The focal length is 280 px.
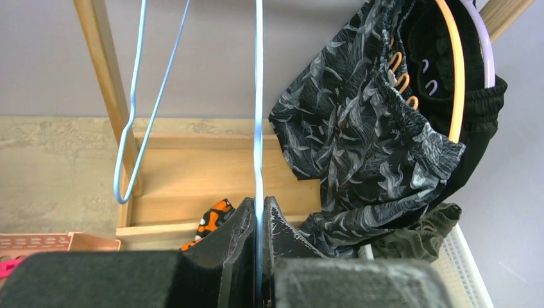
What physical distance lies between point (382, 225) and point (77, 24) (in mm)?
611

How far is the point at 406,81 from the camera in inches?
14.79

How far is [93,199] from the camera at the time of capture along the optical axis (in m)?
0.565

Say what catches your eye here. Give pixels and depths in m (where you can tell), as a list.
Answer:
- bare blue hanger [258,97]
- black shorts [478,109]: 0.301 m
- wooden rack [102,83]: 0.334 m
- dark grey-blue camouflage shorts [358,140]: 0.486 m
- orange hanger [457,77]
- olive green shorts [421,237]: 0.585 m

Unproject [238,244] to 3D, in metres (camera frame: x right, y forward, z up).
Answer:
(-0.011, 0.082, -0.026)

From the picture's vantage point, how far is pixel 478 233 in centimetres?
68.8

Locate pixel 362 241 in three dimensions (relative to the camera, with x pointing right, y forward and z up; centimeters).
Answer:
(16.5, 52.3, -16.2)

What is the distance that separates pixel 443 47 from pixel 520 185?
0.437 m

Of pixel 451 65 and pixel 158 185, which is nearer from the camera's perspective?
pixel 451 65

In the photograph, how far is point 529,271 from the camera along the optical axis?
1.950 ft

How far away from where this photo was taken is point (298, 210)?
0.677 metres

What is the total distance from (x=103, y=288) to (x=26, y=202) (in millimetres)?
686

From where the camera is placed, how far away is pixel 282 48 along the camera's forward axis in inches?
23.92

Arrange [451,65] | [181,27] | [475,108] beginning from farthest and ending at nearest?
[181,27], [451,65], [475,108]

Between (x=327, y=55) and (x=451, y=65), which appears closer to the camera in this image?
(x=451, y=65)

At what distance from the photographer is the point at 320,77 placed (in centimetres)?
64.6

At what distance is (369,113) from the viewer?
0.443 m

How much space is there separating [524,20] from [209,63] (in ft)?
2.211
